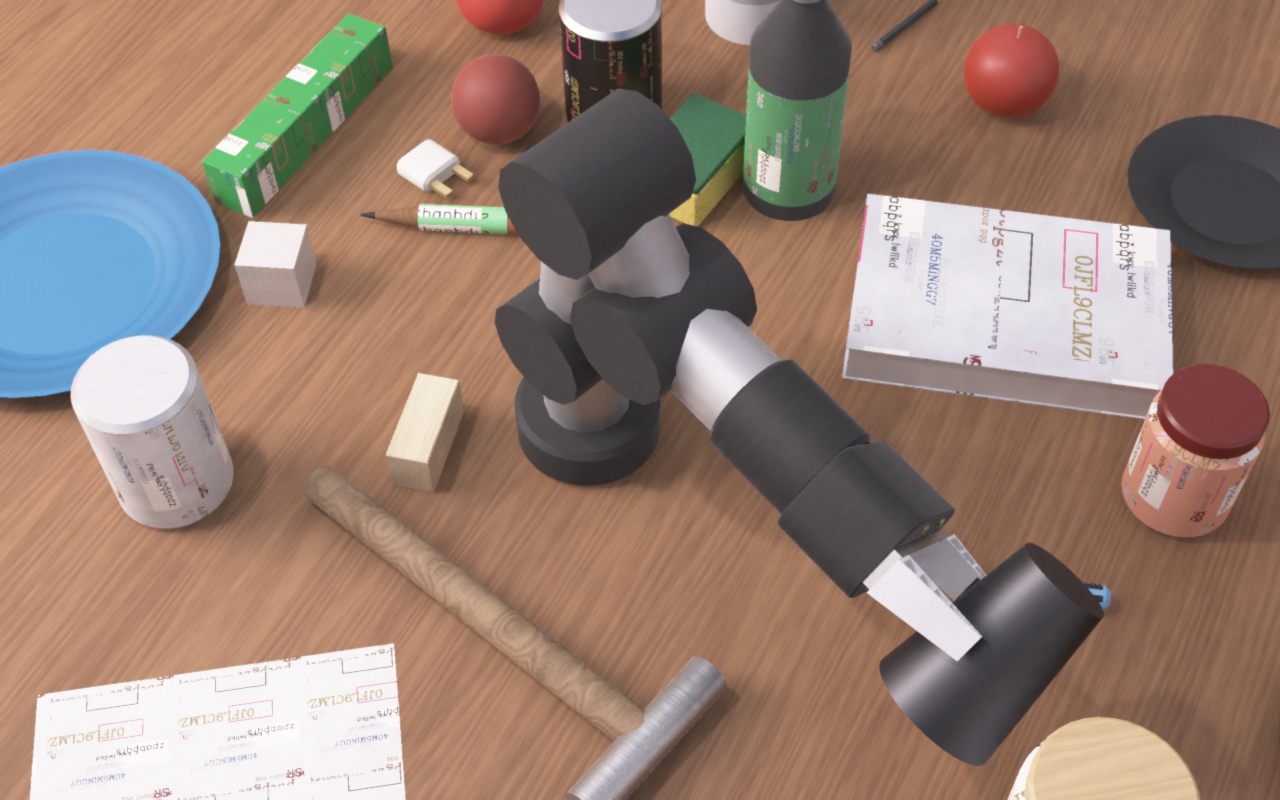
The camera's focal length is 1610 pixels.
Prompt: I'd like the distance from the camera to the block near x=425, y=432. No need to be exact.
Response: approximately 1.02 m

Prompt: closest to cam between the hammer near x=533, y=647 and the plate near x=1212, y=187?
Response: the hammer

Prompt: Of point x=712, y=277 and the marker near x=449, y=218, which sits deeper in the scene?
Response: the marker near x=449, y=218

Prompt: Less than 0.5 m between the lens and point x=1248, y=195? Write 1 for yes and 0 for no.
Response: 0

Prompt: Need depth of point x=864, y=654 from the camera. No need to be exact.
Response: approximately 0.96 m

Prompt: Which is closest to the camera between point x=1259, y=607 and point x=998, y=178?
Response: point x=1259, y=607

Prompt: Point x=397, y=480 vs point x=500, y=11: is the first one farther from the camera? Write 1 for yes and 0 for no.
Response: 0

